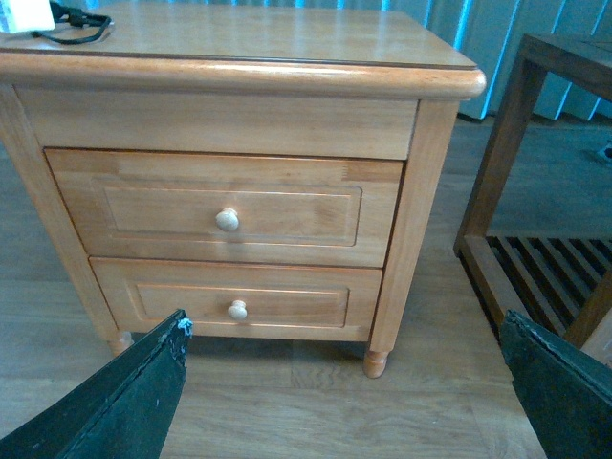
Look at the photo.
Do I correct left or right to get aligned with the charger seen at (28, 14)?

left

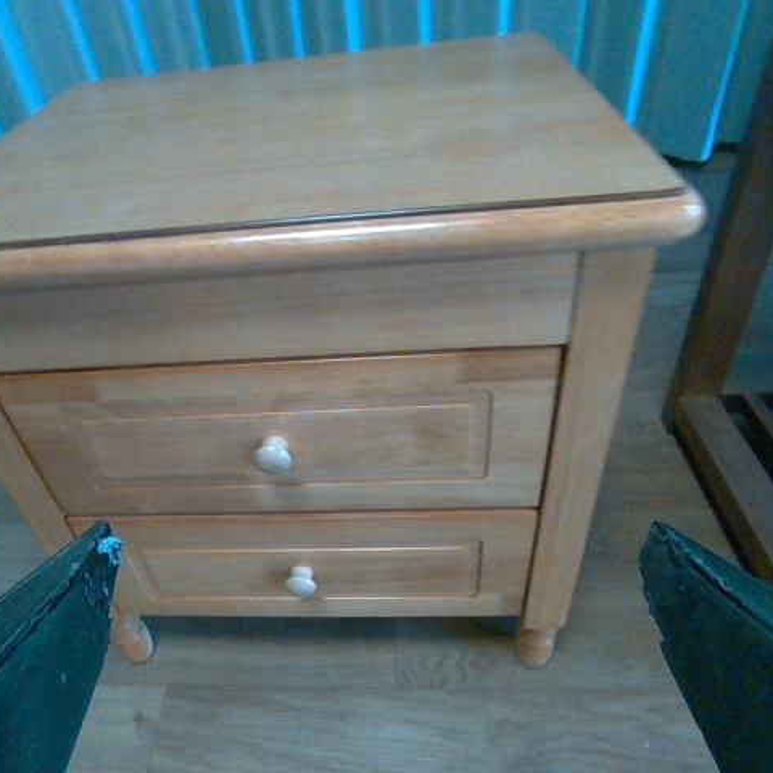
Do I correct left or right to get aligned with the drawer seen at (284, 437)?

left

